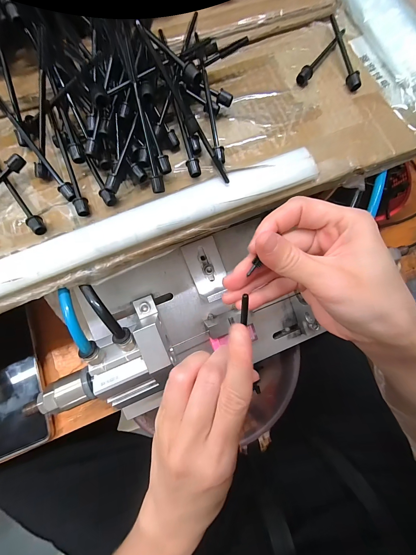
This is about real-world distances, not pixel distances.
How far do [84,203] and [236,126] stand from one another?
0.142 metres

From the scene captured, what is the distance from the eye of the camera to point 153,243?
0.186 m

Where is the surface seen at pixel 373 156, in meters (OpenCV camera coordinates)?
(0.140, -0.102, 0.204)

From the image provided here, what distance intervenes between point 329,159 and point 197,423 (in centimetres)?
22.0

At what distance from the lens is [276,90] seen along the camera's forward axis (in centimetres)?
21.9

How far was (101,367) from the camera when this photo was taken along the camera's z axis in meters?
0.201

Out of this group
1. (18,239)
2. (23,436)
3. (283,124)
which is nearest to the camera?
(18,239)

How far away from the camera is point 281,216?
0.480 feet

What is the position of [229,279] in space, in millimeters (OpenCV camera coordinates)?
(14, 1, 157)

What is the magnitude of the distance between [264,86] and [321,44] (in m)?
0.071

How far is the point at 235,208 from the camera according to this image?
0.635 ft

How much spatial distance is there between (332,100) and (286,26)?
0.090 meters

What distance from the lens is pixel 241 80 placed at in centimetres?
22.0

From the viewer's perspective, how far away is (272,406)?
1.593 feet

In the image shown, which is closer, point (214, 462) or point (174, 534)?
point (214, 462)

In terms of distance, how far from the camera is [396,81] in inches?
8.66

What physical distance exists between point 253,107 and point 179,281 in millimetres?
178

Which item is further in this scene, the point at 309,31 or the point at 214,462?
the point at 309,31

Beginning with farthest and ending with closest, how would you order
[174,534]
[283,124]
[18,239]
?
[283,124], [18,239], [174,534]

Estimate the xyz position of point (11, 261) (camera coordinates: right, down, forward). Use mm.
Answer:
(-139, -12, 172)

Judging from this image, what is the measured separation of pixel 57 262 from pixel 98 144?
91 millimetres

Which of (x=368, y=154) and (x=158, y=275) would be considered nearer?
(x=368, y=154)

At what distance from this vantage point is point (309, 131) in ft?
0.686
